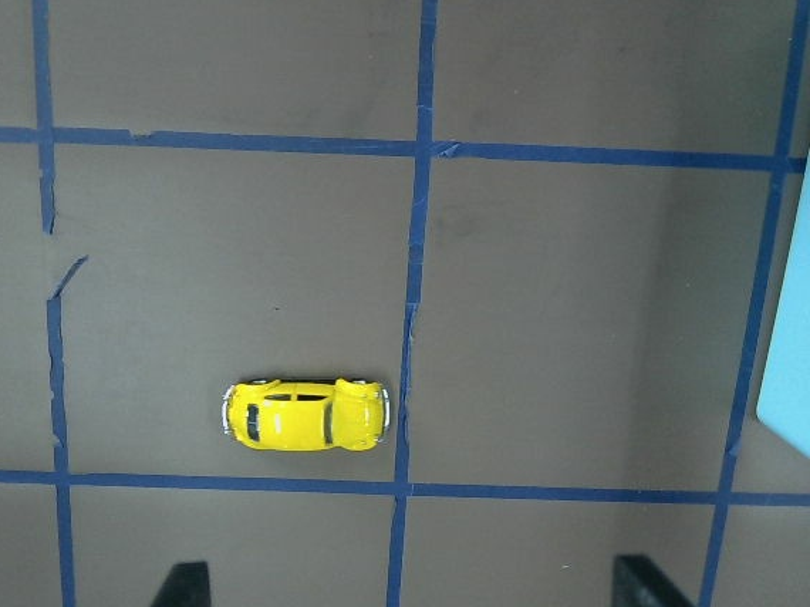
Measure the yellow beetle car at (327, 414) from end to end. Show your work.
Real span ≈ 11.5 cm
Edges: (222, 416), (388, 413)
Span in the image = √((388 - 222)² + (416 - 413)²) = 166 px
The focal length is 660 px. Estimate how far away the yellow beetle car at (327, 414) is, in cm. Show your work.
Distance = focal length × real span / span in the image = 660 × 11.5 / 166 = 45.7 cm
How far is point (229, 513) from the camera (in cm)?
48.3
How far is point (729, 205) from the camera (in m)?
0.44
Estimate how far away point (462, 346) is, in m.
0.46
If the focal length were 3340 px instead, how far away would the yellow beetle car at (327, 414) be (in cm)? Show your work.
Distance = focal length × real span / span in the image = 3340 × 11.5 / 166 = 231.4 cm
